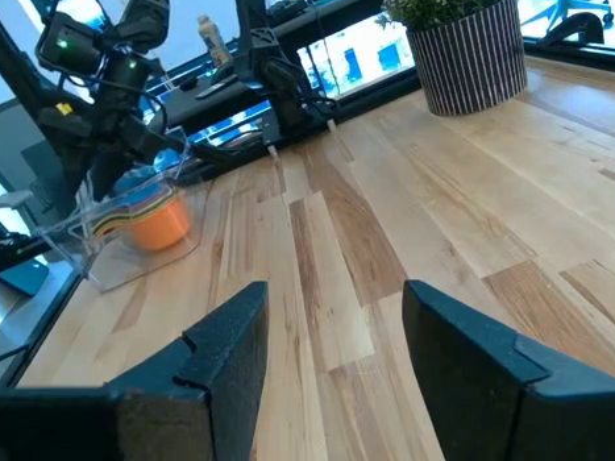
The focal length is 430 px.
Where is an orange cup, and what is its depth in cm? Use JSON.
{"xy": [162, 228], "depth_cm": 51.8}
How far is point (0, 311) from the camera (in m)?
2.641
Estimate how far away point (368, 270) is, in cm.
36.6
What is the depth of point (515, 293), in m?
0.284
